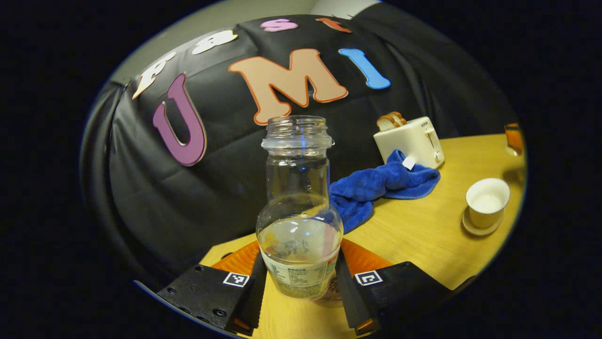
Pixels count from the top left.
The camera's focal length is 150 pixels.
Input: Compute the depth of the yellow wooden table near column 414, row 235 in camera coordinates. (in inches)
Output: 6.5 in
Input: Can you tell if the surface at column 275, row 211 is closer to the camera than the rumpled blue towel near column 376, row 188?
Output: yep
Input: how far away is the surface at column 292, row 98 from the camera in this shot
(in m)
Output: 0.408 m
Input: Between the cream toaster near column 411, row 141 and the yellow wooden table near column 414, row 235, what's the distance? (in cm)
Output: 27.0 cm
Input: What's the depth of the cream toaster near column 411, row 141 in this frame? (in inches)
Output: 12.0 in
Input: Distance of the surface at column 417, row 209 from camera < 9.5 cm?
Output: nope
